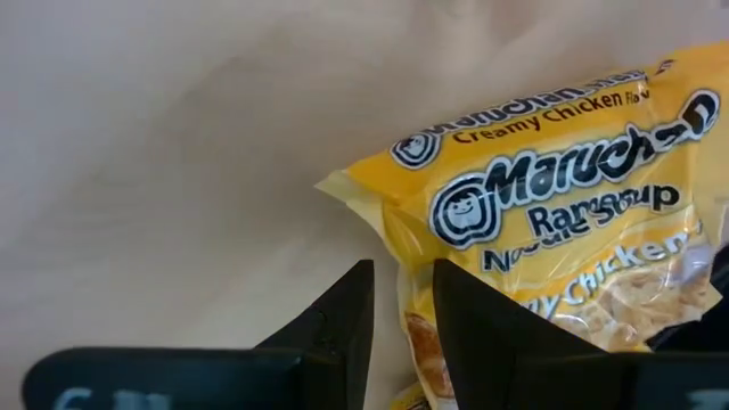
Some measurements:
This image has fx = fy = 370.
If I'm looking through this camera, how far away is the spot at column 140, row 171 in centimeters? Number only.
9.2
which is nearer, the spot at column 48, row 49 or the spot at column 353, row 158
spot at column 48, row 49
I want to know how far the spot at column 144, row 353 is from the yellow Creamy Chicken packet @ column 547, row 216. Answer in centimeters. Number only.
10.0
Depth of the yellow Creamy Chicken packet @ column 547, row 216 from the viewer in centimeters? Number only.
10.4
